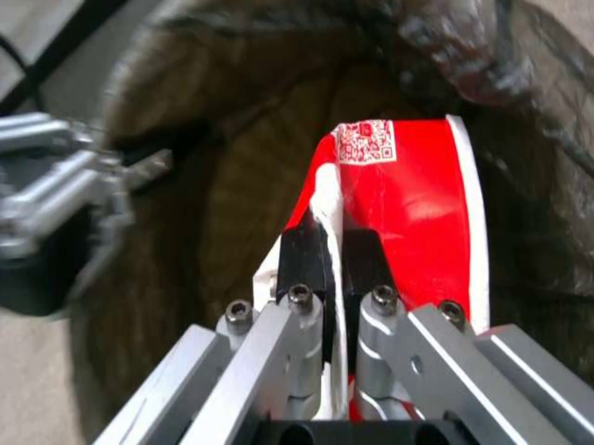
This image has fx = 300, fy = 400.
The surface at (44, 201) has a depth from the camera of 6.4 inches.
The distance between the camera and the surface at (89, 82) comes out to 28.6 inches.
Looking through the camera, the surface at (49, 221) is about 6.4 inches away.
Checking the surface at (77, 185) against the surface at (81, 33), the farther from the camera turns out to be the surface at (81, 33).
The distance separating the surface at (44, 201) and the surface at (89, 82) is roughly 28.4 inches.
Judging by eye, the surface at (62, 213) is 6.6 inches from the camera.
